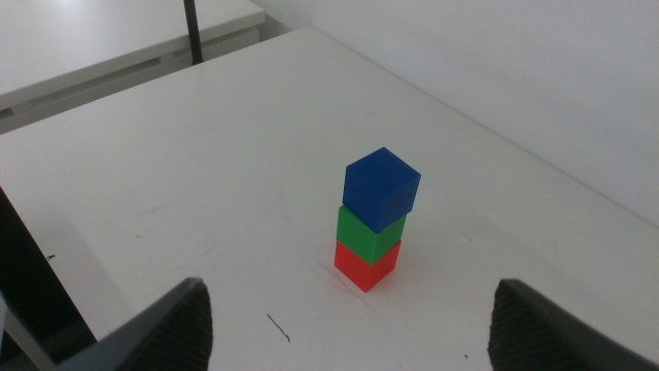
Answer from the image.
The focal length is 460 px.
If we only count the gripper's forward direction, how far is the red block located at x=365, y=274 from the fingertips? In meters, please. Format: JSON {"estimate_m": 0.334}
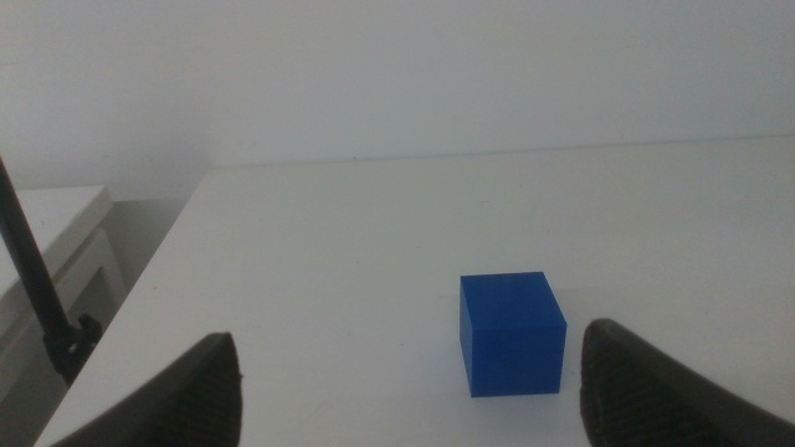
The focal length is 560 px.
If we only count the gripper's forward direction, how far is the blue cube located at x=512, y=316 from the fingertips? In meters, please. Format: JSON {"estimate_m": 0.162}
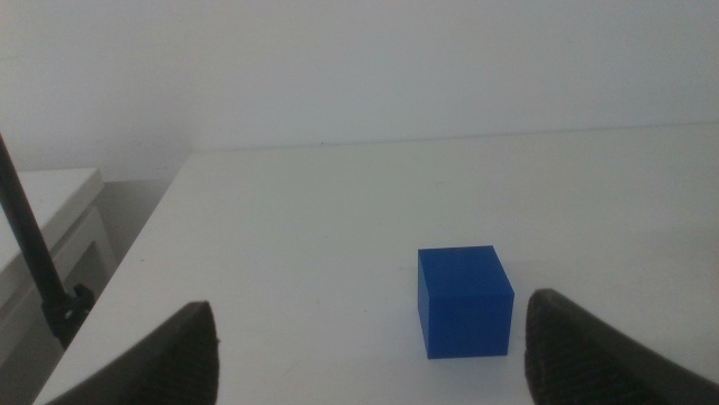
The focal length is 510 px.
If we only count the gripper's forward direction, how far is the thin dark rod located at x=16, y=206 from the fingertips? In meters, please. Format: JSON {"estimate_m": 0.262}
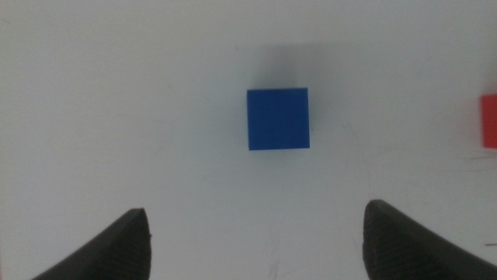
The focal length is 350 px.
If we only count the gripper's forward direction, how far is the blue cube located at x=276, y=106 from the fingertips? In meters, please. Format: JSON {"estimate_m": 0.172}
